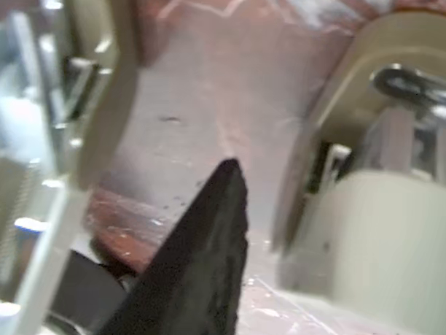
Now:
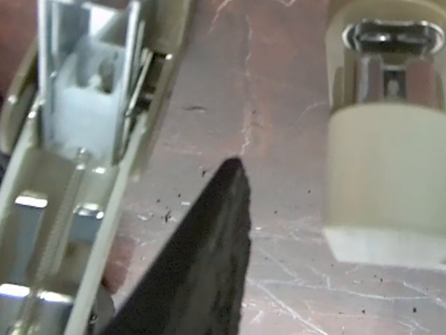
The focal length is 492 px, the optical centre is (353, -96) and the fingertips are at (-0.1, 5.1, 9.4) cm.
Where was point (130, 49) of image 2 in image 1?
[33, 62]
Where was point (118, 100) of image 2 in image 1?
[42, 112]
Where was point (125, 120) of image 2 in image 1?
[62, 132]
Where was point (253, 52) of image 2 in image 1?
[207, 64]
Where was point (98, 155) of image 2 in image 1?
[45, 167]
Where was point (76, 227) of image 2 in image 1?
[19, 240]
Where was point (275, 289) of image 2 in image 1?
[301, 303]
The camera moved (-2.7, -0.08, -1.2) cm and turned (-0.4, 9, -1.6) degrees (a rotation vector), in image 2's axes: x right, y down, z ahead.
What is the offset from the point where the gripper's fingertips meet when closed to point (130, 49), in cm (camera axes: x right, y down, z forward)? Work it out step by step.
Same point in image 1: (33, 62)
Lens distortion: small
Corrected for the turn = (33, 62) rotated by (0.4, -9, 1.6) degrees = (-95, 67)
Parallax in x = -95 - 130 = -225 px
Pixels from centre = -95 - 353 = -448 px
Depth = (focal length * move right - pixels from centre * move ahead) / parallax = (492 * (-2.7) - (-448) * (-1.2)) / (-225) = (-1328.4 - 537.6) / (-225) = -1866 / (-225) = 8.3 cm
Right of the camera ≈ -3.8 cm
Down from the camera ≈ 2.3 cm
Offset = (right, down, depth) - fingertips = (-3.8, 2.3, 8.3) - (-0.1, 5.1, 9.4) = (-3.7, -2.8, -1.1) cm
Would closing now pinch that exact spot? no
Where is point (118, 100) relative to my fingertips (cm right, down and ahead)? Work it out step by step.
Same point in image 1: (42, 112)
Lens distortion: small
Corrected for the turn = (42, 112) rotated by (0.4, -9, 1.6) degrees = (-85, 123)
Parallax in x = -85 - 118 = -203 px
Pixels from centre = -85 - 353 = -438 px
Depth = (focal length * move right - pixels from centre * move ahead) / parallax = (492 * (-2.7) - (-438) * (-1.2)) / (-203) = (-1328.4 - 525.6) / (-203) = -1854 / (-203) = 9.1 cm
Right of the camera ≈ -4.4 cm
Down from the camera ≈ 3.4 cm
Offset = (right, down, depth) - fingertips = (-4.4, 3.4, 9.1) - (-0.1, 5.1, 9.4) = (-4.3, -1.7, -0.3) cm
Would closing now pinch that exact spot? maybe
